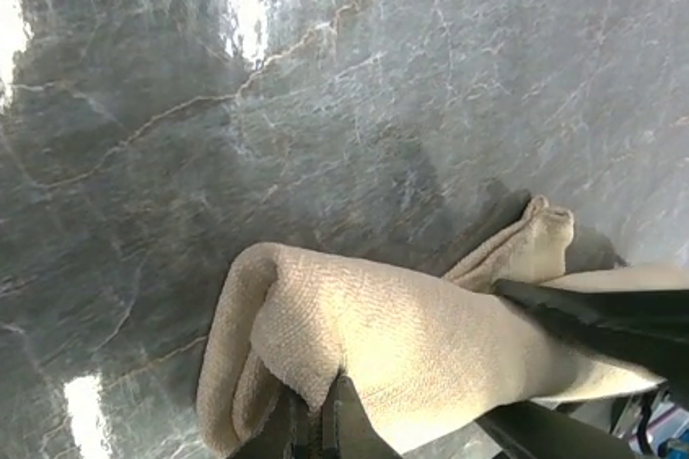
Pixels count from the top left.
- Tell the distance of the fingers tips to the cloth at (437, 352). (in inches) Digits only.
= 1.4
